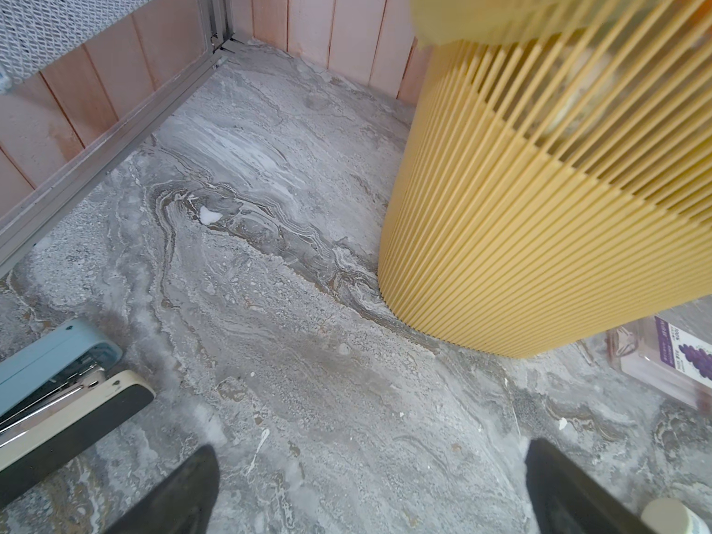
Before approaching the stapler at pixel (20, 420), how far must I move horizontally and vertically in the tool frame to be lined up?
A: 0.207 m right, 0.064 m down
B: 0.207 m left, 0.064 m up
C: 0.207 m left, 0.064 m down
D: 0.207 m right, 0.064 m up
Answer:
C
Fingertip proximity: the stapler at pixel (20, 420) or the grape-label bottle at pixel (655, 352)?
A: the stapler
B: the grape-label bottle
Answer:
A
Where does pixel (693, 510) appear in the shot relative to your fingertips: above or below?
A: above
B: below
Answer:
B
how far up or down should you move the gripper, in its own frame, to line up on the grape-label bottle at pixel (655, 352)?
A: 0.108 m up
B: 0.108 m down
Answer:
B
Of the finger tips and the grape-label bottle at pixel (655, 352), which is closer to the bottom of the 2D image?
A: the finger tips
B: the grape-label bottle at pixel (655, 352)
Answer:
A
